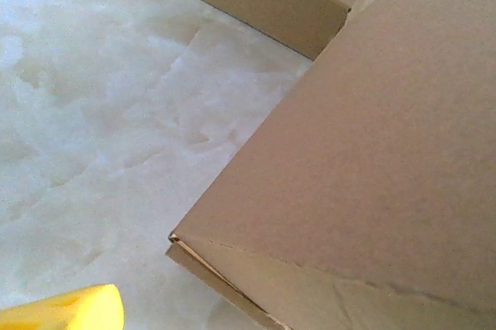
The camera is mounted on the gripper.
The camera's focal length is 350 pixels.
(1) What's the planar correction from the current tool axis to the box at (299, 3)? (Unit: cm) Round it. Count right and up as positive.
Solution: 2, 8
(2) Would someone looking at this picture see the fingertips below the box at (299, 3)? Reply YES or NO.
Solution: YES
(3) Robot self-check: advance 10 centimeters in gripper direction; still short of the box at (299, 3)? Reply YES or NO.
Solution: YES
